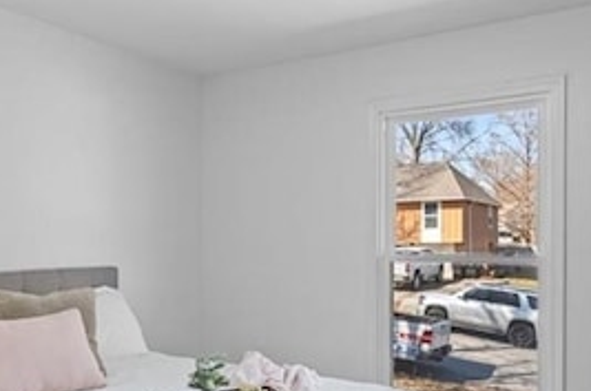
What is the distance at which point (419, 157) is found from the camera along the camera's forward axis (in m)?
3.61

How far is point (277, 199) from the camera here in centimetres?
400

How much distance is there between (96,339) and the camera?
2926 mm

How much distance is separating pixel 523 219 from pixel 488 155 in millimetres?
384

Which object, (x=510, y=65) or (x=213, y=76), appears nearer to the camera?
(x=510, y=65)

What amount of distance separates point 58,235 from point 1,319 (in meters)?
0.86

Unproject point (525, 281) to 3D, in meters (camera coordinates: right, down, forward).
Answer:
(1.17, 0.44, 3.24)

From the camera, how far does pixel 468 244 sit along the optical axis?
3442mm

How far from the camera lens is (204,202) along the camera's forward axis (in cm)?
434

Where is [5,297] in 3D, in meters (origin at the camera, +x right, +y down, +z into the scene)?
(-1.21, 0.43, 2.68)

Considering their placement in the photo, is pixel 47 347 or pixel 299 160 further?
pixel 299 160

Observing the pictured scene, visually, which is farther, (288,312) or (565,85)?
(288,312)

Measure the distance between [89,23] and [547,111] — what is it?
2.34 metres

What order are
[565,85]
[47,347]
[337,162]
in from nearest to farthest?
1. [47,347]
2. [565,85]
3. [337,162]

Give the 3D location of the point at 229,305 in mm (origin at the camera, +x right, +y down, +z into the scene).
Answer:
(-430, 729, 4167)

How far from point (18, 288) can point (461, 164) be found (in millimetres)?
2344

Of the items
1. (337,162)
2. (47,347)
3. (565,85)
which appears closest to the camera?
(47,347)

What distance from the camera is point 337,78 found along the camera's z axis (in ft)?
12.5

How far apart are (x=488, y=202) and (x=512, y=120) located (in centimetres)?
44

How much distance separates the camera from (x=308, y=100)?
3.93 metres

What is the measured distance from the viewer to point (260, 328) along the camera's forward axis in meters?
4.02

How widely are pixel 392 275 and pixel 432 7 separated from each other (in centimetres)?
145

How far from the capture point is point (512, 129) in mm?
3328
